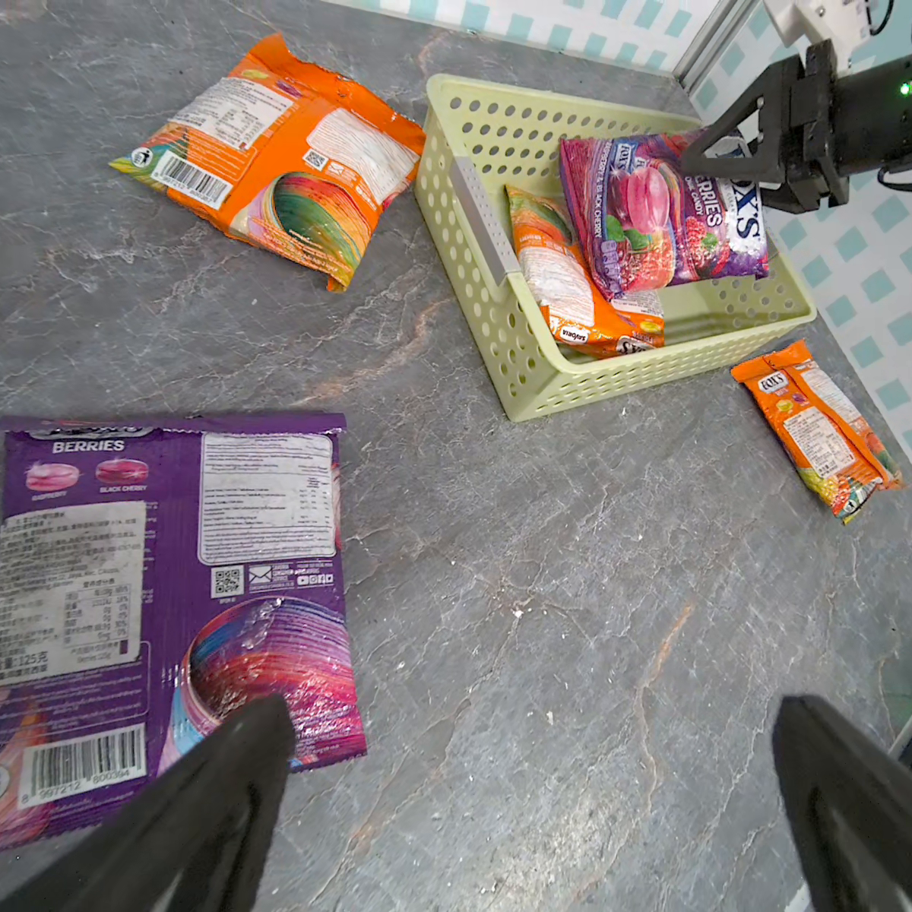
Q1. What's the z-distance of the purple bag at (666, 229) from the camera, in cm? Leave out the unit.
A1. 37.8

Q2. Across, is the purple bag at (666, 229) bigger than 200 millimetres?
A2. nope

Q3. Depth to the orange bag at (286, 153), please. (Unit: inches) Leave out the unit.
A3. 12.3

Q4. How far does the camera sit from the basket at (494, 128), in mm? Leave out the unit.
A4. 375

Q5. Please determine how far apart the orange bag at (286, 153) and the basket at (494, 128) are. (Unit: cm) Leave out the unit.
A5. 14.8

